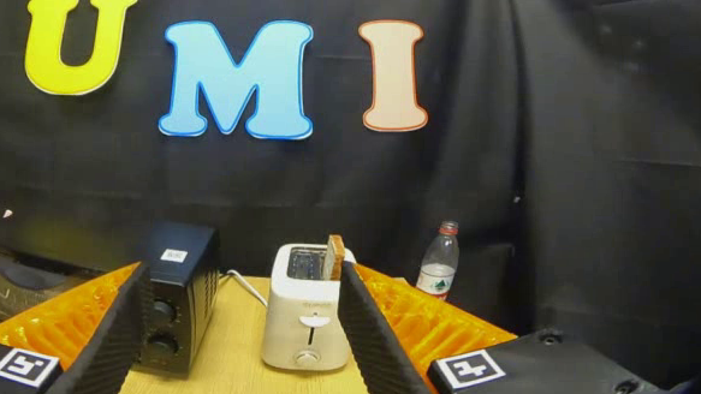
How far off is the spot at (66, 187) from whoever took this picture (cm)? The depth is 75.7 cm.
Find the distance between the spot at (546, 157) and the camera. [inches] 33.7 in.
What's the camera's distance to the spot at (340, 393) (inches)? Estimated at 17.0 in.
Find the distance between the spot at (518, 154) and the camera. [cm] Around 93.0 cm.
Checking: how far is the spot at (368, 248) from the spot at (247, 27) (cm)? Around 68.2 cm.
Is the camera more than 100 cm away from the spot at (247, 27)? no
